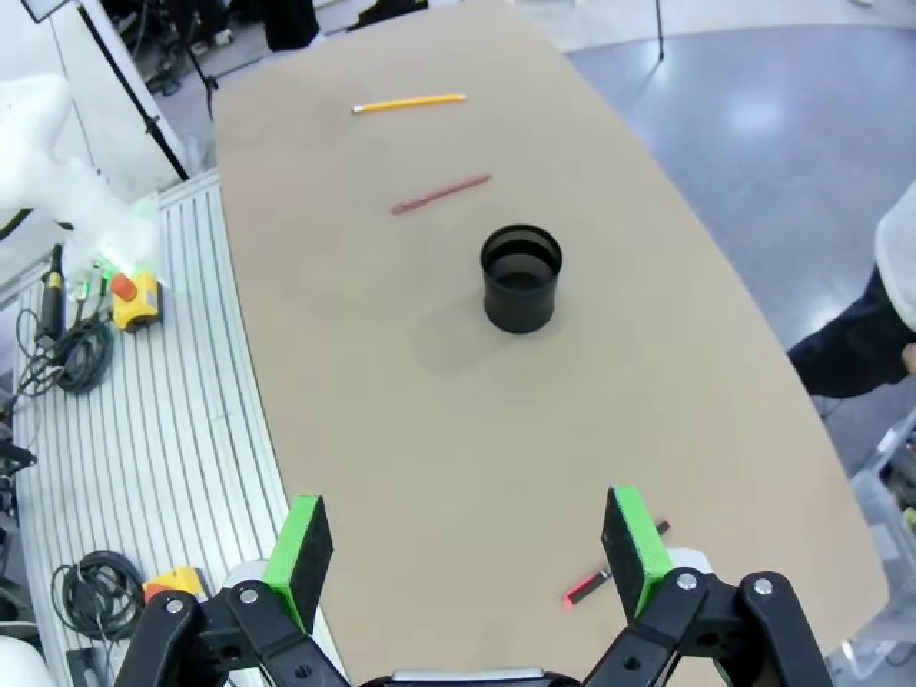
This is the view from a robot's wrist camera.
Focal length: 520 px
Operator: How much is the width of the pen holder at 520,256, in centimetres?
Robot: 7.3
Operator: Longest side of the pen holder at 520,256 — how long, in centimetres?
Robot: 11.8
